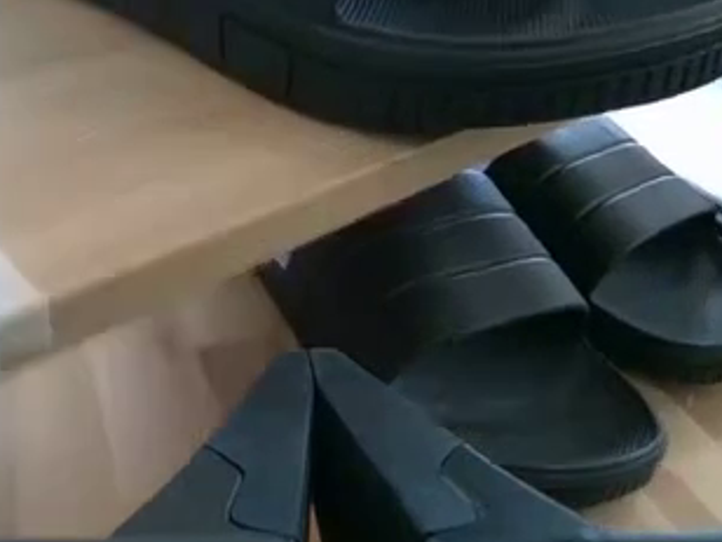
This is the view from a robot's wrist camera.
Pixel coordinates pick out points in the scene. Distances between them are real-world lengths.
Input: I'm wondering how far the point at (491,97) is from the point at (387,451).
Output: about 9.8 cm
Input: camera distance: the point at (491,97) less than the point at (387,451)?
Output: no
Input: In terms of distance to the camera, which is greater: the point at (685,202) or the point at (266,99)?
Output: the point at (685,202)
